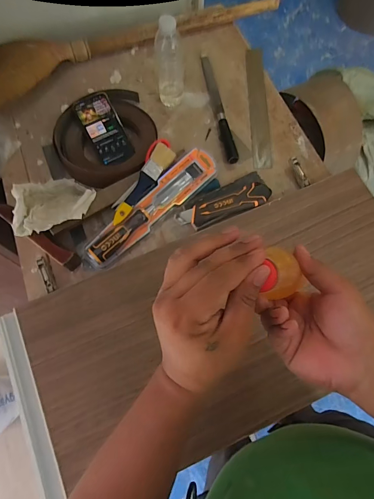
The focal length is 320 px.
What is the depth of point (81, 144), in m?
0.677
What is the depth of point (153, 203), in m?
0.616
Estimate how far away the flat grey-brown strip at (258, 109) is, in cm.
76.6
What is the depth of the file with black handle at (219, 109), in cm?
74.6
